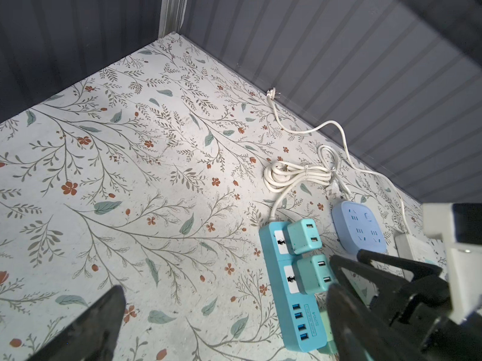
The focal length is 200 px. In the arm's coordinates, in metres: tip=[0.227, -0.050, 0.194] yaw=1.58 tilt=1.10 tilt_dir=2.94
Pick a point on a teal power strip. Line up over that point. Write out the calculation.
Teal power strip: pixel (299, 322)
Going straight down, the gripper lands at: (164, 315)
Offset right in the image ≈ 0.169 m
Offset up in the image ≈ -0.008 m
Image right, in the arm's axes = (cos(yaw), sin(yaw)) = (cos(1.58), sin(1.58)) = (-0.009, 1.000)
Image up, in the arm's axes = (-sin(yaw), cos(yaw)) = (-1.000, -0.009)
Move = offset right × image right + offset up × image up = 0.169 × (-0.009, 1.000) + (-0.008) × (-1.000, -0.009) = (0.006, 0.169) m
Goal = tip + move = (0.227, -0.050) + (0.006, 0.169) = (0.233, 0.119) m
Length of the move = √(0.006² + 0.169²) = 0.169 m
Lined up before the move (within 0.02 m)? 0.169 ≥ 0.02, so no
